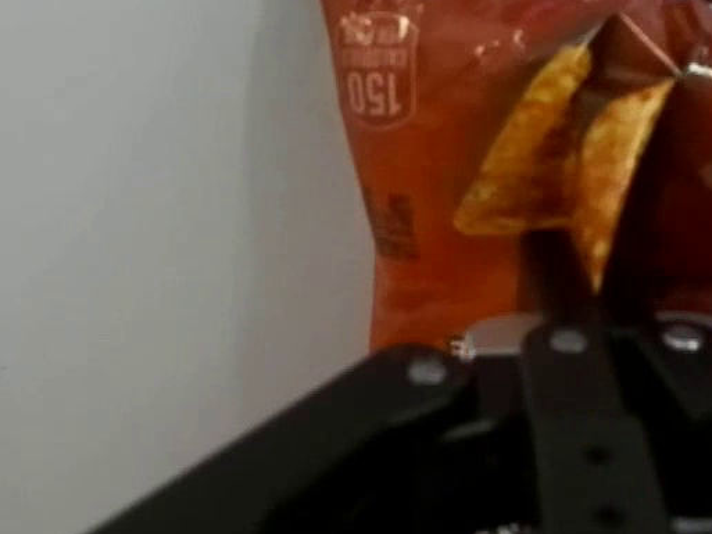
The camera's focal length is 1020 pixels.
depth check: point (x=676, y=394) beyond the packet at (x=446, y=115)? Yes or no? no
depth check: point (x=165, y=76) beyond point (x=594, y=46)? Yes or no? yes
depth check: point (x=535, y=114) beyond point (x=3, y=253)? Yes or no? no
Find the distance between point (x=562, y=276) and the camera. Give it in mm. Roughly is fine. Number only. 148
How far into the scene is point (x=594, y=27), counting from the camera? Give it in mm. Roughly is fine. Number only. 146
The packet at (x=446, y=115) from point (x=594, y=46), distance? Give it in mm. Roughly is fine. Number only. 25
